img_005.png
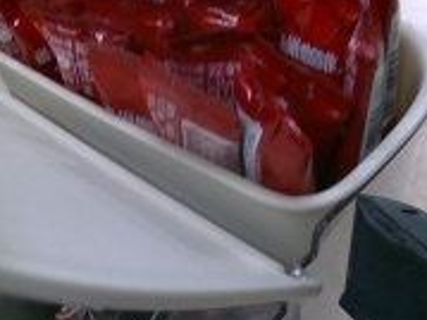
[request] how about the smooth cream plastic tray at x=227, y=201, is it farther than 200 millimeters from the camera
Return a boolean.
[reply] false
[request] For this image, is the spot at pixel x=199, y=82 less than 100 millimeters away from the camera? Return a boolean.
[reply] false
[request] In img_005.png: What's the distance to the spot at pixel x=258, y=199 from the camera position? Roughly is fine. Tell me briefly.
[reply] About 107 millimeters.
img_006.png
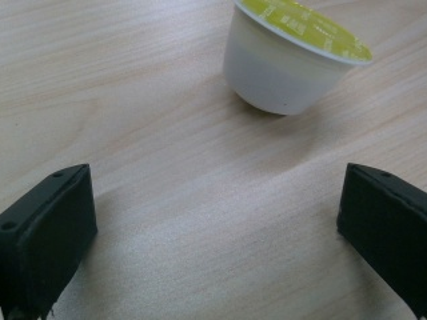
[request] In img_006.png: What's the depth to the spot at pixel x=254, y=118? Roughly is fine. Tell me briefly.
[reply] Close to 138 millimeters.
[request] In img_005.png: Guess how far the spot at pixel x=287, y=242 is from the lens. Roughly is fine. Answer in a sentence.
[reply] It's roughly 106 millimeters from the lens.
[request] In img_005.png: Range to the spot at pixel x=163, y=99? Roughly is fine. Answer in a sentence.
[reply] It's 119 millimeters away.
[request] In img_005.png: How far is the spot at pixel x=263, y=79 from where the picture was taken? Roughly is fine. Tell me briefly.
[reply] 115 millimeters from the camera.
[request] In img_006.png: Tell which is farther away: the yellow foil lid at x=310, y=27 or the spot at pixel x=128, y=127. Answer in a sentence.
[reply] The more distant is the spot at pixel x=128, y=127.
